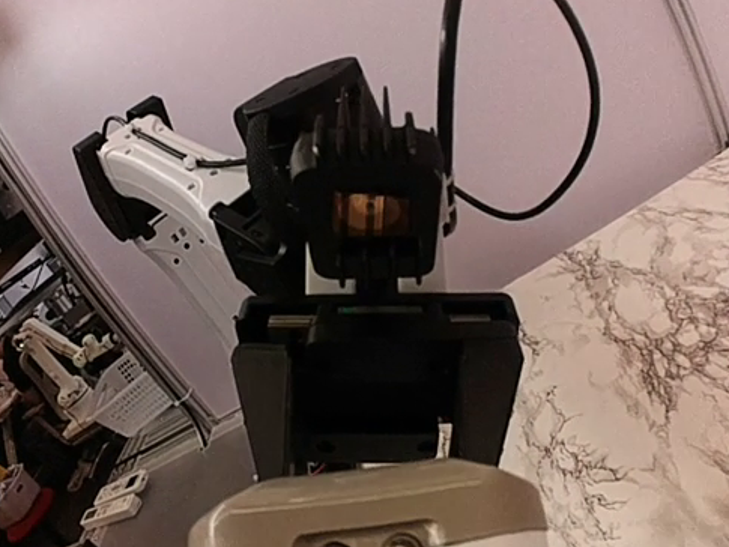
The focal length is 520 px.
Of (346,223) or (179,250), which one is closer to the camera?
(346,223)

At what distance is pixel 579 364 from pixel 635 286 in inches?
5.15

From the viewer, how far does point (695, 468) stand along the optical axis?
32.0cm

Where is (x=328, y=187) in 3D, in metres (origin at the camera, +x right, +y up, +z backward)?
(-0.009, 0.021, -0.126)

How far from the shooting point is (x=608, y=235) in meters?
0.674

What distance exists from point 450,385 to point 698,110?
0.832 m

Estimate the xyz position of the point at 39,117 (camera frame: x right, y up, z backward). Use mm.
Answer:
(-489, 240, -655)

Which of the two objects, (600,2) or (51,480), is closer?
(600,2)

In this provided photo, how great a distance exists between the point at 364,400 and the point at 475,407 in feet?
0.149

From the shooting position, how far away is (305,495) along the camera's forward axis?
0.061 metres

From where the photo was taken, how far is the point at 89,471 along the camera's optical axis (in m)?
2.675

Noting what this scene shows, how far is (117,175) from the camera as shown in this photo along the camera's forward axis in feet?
1.308

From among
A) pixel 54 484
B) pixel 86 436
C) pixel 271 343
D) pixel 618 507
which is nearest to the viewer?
pixel 271 343

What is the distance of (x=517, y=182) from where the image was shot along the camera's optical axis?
743mm

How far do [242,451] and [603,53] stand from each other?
2.666 feet

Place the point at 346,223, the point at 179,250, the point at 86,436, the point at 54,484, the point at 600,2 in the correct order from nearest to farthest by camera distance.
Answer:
the point at 346,223, the point at 179,250, the point at 600,2, the point at 86,436, the point at 54,484

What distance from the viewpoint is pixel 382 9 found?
0.650 m

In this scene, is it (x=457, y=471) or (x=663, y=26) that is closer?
(x=457, y=471)

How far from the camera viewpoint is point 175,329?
0.797 m

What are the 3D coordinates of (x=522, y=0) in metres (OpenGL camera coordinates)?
(0.228, 0.395, -0.657)

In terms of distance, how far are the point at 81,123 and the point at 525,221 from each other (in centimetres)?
68.4

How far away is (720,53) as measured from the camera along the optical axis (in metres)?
0.628

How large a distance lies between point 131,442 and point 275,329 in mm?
1012
